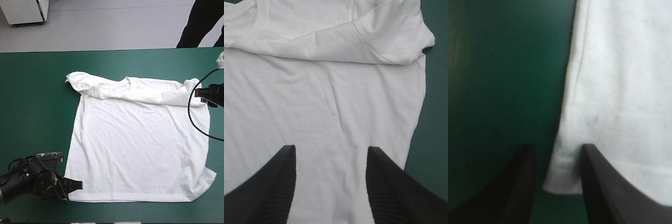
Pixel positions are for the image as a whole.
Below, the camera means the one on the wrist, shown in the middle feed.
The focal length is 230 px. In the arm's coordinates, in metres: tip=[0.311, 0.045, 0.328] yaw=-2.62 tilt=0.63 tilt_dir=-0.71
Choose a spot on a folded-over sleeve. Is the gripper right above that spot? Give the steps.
Folded-over sleeve: pixel (394, 42)
Where the gripper would land: (365, 157)
Offset right in the image ~ 0.050 m
Offset up in the image ~ 0.182 m
Image right, in the arm's axes = (cos(yaw), sin(yaw)) = (cos(-2.62), sin(-2.62)) = (-0.867, -0.498)
Image up, in the arm's axes = (-sin(yaw), cos(yaw)) = (0.498, -0.867)
Move = offset right * image right + offset up * image up = 0.050 * (-0.867, -0.498) + 0.182 * (0.498, -0.867) = (0.047, -0.183) m
Target = tip + move = (0.311, 0.045) + (0.047, -0.183) = (0.358, -0.138) m
Distance to move = sqrt(0.047**2 + (-0.183)**2) = 0.189 m
Lined up (within 0.02 m)? 0.189 >= 0.02, so no
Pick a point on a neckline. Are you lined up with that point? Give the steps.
Neckline: pixel (235, 18)
Where the gripper would land: (365, 157)
Offset right in the image ~ -0.249 m
Offset up in the image ~ 0.264 m
Image right, in the arm's axes = (cos(yaw), sin(yaw)) = (cos(-2.62), sin(-2.62)) = (-0.867, -0.498)
Image up, in the arm's axes = (-sin(yaw), cos(yaw)) = (0.498, -0.867)
Move = offset right * image right + offset up * image up = -0.249 * (-0.867, -0.498) + 0.264 * (0.498, -0.867) = (0.347, -0.105) m
Target = tip + move = (0.311, 0.045) + (0.347, -0.105) = (0.658, -0.060) m
Distance to move = sqrt(0.347**2 + (-0.105)**2) = 0.363 m
Lined up (within 0.02 m)? 0.363 >= 0.02, so no
